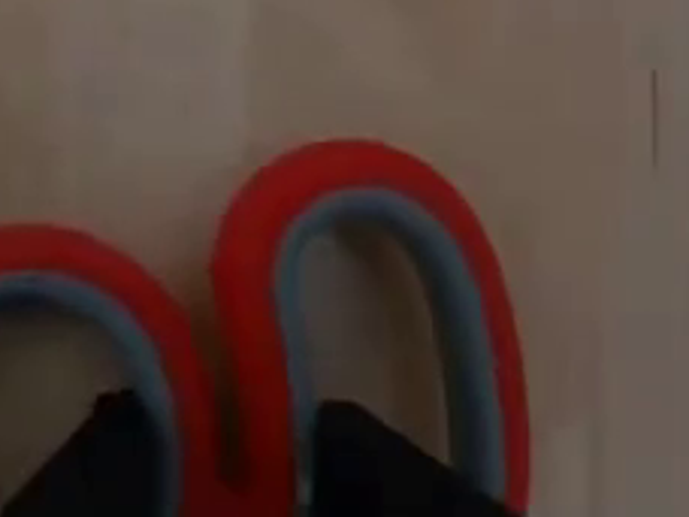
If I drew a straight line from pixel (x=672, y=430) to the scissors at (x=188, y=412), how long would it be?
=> 6.0 centimeters.
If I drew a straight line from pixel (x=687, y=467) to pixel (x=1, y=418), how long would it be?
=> 8.0 centimeters.
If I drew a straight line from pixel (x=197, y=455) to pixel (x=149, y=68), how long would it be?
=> 3.9 centimeters.
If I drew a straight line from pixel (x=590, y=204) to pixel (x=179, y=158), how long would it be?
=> 4.7 centimeters.
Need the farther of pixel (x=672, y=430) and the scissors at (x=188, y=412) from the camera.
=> Pixel (x=672, y=430).
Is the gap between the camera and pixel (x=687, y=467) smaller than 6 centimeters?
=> No.
